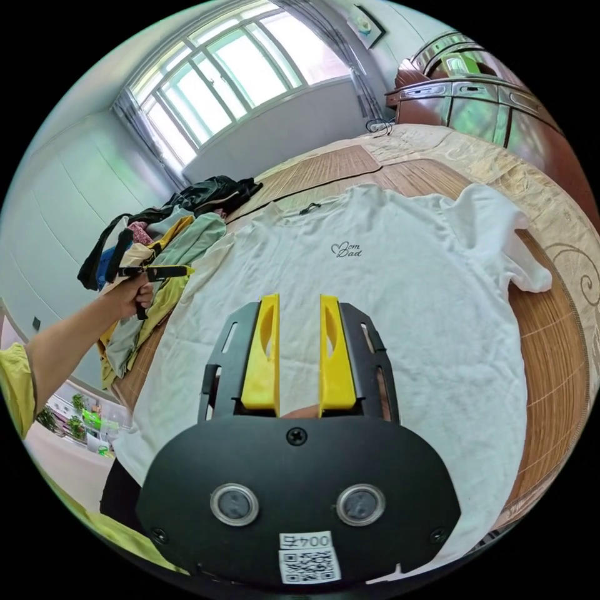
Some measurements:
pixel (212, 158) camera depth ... 152 cm
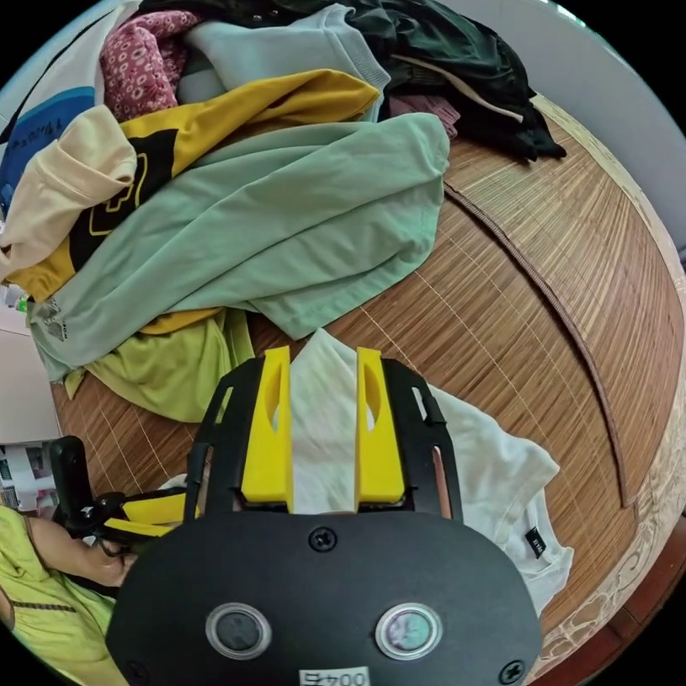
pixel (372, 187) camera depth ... 17 cm
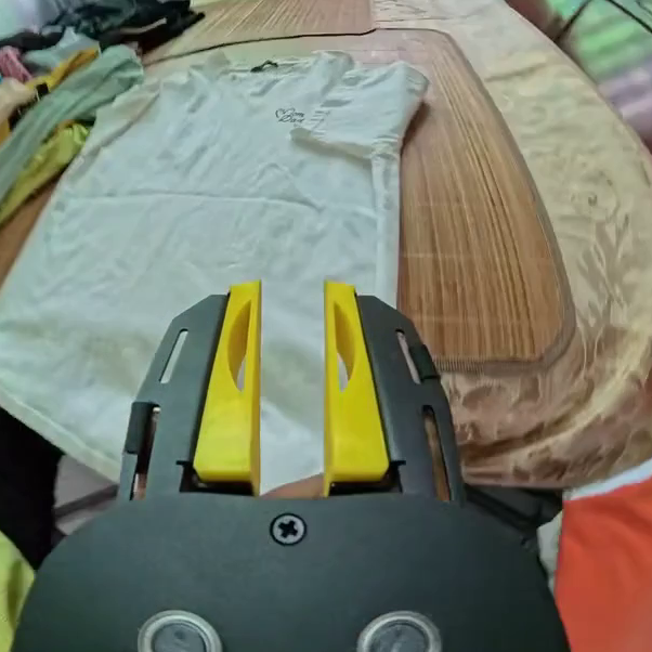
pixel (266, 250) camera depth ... 32 cm
